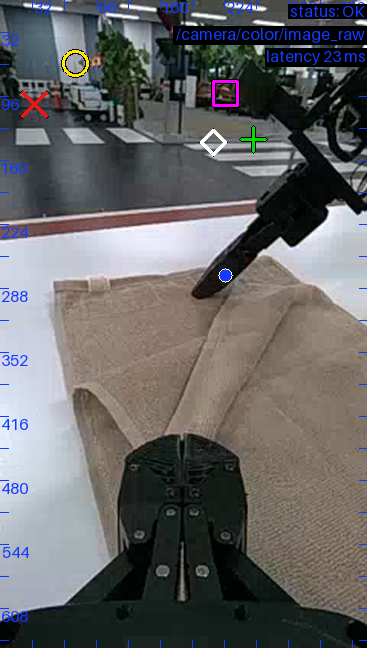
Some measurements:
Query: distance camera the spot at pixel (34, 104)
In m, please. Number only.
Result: 10.0
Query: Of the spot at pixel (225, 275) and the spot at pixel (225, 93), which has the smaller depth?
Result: spot at pixel (225, 275)
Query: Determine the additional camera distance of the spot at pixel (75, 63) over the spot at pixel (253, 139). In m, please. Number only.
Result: 5.1
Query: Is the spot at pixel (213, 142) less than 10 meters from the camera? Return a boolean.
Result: true
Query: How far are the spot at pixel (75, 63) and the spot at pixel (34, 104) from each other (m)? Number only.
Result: 3.0
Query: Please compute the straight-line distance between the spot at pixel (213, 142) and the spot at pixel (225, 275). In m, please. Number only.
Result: 6.6
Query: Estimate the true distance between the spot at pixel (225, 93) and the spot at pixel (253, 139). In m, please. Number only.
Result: 5.2
